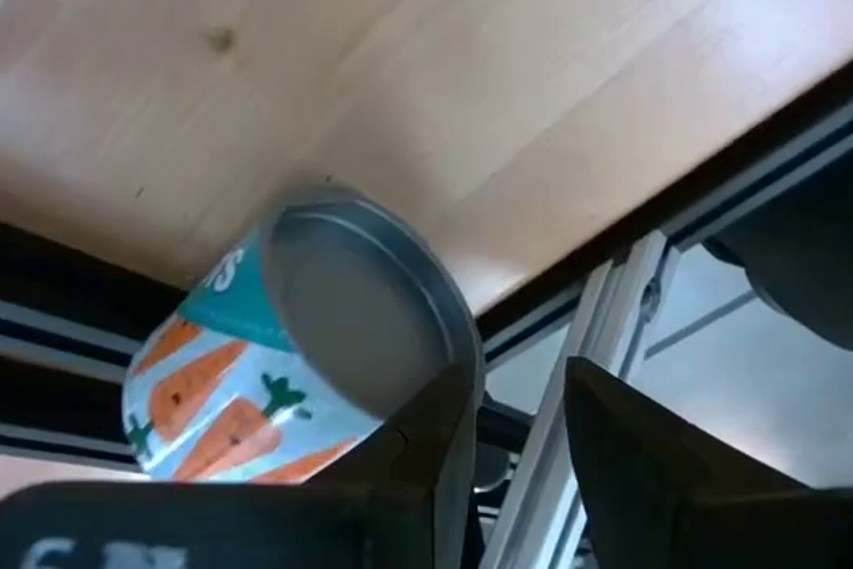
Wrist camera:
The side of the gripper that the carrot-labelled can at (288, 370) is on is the left.
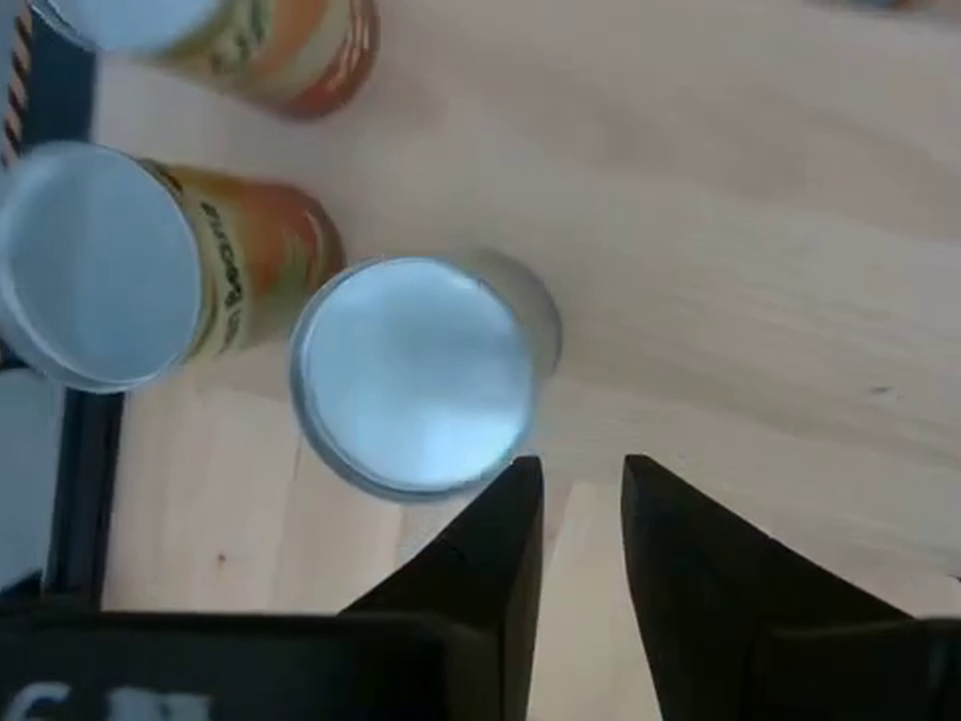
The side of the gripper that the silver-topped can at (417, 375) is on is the left.
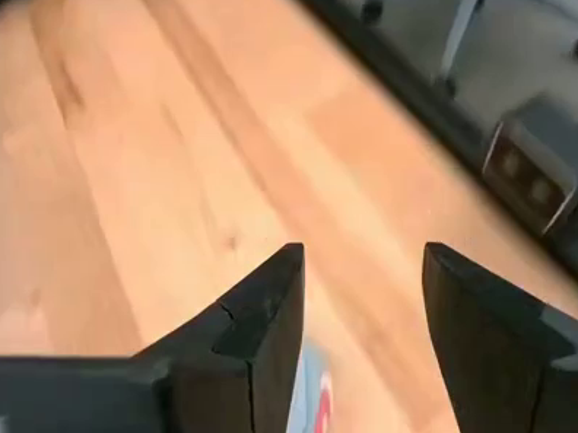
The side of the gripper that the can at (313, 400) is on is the left.
